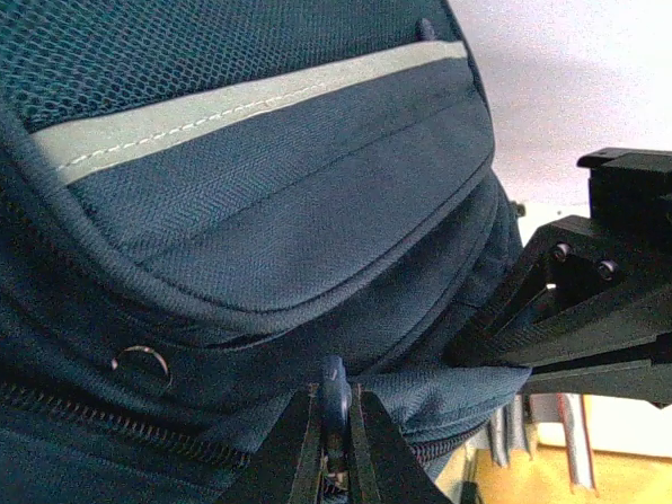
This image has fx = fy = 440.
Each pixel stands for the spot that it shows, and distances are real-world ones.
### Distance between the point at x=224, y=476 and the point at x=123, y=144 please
8.5 centimetres

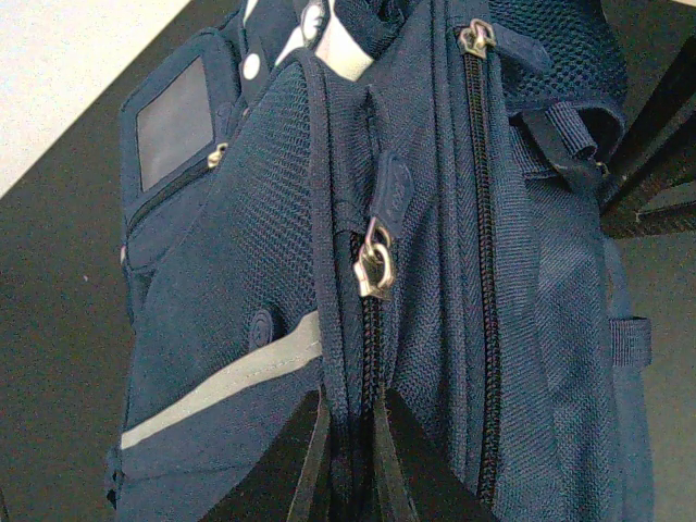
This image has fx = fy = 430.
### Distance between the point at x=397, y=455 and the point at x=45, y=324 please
51.2 centimetres

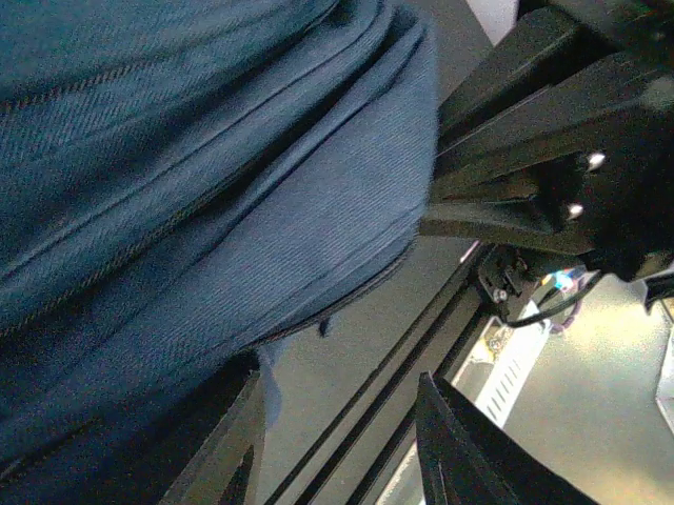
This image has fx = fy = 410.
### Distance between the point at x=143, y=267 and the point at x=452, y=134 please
9.5 centimetres

